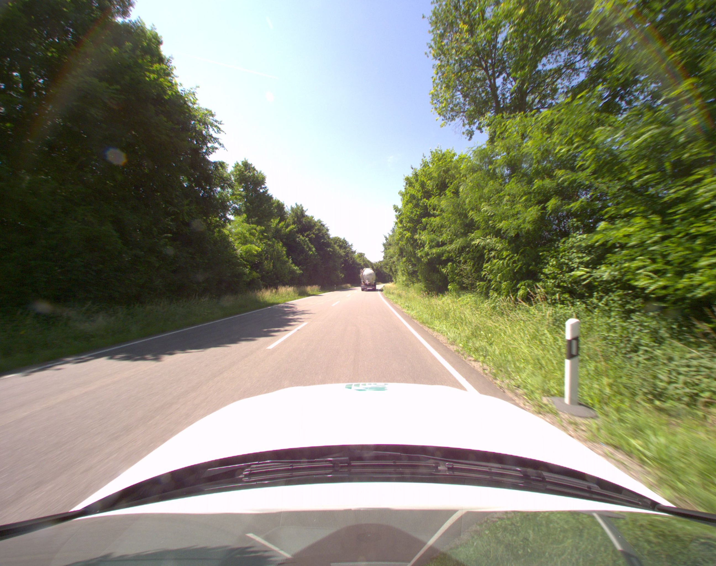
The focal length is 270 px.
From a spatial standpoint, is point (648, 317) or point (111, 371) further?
point (648, 317)

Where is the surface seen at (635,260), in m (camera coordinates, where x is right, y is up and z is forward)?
(5.40, 0.42, 5.31)

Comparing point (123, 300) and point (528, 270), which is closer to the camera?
point (528, 270)

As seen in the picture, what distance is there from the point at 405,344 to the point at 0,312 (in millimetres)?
11679

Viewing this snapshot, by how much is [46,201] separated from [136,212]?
10.8ft

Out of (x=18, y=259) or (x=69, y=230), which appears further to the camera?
(x=69, y=230)

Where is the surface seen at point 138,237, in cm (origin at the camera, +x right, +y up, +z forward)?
(-1086, 207, 1294)

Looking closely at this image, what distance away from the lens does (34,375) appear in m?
4.61

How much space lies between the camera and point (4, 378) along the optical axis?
14.6 feet

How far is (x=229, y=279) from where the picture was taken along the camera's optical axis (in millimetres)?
20356

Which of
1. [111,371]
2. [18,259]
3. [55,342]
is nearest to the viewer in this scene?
[111,371]

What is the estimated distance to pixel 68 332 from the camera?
725 centimetres

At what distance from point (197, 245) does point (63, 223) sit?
8024 millimetres

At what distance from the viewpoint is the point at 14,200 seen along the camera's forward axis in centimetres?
783

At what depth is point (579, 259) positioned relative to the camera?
23.0 ft

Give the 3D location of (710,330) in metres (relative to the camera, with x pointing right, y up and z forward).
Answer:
(5.84, -0.82, 4.51)

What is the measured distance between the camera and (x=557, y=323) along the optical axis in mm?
7321

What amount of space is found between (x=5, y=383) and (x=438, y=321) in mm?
10631

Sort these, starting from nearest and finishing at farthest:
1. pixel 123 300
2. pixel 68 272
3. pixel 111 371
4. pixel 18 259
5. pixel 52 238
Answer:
pixel 111 371 < pixel 18 259 < pixel 52 238 < pixel 68 272 < pixel 123 300

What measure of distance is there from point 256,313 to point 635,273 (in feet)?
44.9

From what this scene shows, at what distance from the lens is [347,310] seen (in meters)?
15.0

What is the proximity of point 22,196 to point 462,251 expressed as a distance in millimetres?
17715

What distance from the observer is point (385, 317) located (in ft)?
37.8
